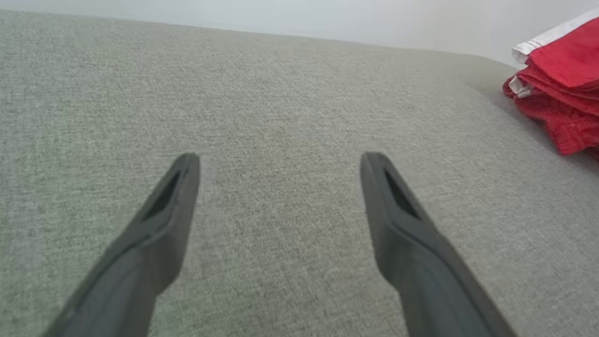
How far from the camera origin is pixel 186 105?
20.9 centimetres

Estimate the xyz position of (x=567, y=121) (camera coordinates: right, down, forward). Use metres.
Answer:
(0.211, -0.037, 0.326)

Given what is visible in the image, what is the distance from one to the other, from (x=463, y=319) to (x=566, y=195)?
0.902 feet

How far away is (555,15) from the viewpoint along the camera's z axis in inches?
33.18

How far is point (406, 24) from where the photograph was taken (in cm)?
66.5

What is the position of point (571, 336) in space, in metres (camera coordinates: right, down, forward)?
(0.117, 0.073, 0.186)

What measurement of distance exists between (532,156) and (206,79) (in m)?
0.257

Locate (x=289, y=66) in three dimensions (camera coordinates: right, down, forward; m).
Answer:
(-0.008, -0.078, 0.308)

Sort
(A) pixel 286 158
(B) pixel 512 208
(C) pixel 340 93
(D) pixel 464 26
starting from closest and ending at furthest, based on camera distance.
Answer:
1. (A) pixel 286 158
2. (B) pixel 512 208
3. (C) pixel 340 93
4. (D) pixel 464 26

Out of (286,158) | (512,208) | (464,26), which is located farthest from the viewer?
(464,26)

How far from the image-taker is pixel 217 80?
0.805 ft

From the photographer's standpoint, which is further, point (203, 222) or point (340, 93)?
point (340, 93)

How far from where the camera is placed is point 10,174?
0.138 m

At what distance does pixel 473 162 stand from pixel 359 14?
398 millimetres

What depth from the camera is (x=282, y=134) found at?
0.721 ft

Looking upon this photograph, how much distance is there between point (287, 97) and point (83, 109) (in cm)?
12.4

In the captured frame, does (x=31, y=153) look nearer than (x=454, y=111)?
Yes

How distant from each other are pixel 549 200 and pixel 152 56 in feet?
0.889

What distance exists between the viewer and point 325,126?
0.244 m

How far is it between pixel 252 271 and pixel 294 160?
0.072 meters

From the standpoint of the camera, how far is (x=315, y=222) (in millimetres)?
177

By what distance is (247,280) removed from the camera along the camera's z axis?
0.143 m
